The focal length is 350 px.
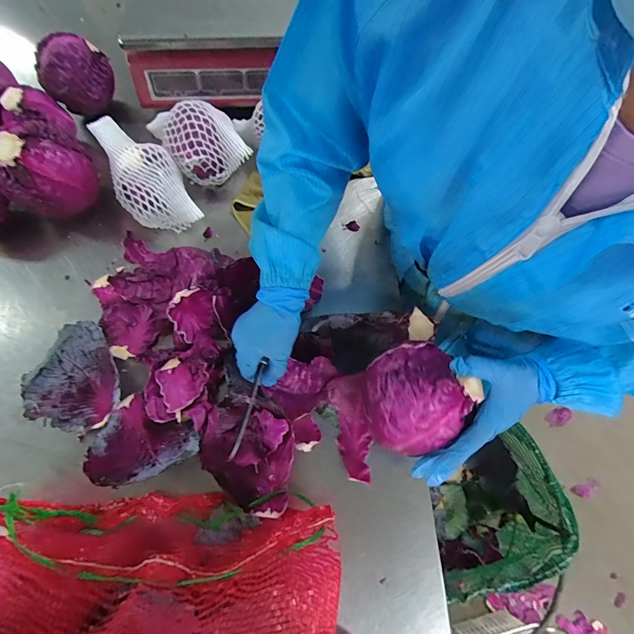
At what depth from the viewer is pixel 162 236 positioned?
54.7 cm

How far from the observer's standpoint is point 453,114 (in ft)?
0.694

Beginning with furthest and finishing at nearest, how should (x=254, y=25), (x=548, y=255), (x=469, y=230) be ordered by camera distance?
1. (x=254, y=25)
2. (x=469, y=230)
3. (x=548, y=255)

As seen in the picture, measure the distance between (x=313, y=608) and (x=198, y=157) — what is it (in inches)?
21.36

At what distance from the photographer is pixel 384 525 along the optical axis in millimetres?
426

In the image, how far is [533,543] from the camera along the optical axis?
59.3cm

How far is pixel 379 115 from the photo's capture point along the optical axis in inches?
10.02

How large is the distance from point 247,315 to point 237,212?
0.204 metres

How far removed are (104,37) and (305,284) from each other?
2.780 ft

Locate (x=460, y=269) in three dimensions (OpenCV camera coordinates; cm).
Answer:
(11.1, -3.7, 27.4)

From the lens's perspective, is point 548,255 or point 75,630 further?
point 75,630

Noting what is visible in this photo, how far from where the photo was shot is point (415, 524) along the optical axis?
0.426 meters

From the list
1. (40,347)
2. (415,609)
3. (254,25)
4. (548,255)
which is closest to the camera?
(548,255)

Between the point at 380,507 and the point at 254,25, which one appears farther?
the point at 254,25

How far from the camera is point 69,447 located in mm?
441

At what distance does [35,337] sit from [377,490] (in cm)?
50.3

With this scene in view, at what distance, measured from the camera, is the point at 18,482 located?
425 mm

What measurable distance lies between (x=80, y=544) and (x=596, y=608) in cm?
145.1

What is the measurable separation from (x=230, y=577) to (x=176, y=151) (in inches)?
20.80

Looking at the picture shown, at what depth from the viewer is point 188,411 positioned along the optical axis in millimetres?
428

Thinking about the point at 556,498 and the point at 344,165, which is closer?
the point at 344,165

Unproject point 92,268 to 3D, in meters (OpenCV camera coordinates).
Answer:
(-0.331, -0.071, 0.522)

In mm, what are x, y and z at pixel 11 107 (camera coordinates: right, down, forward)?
(-435, -299, 505)
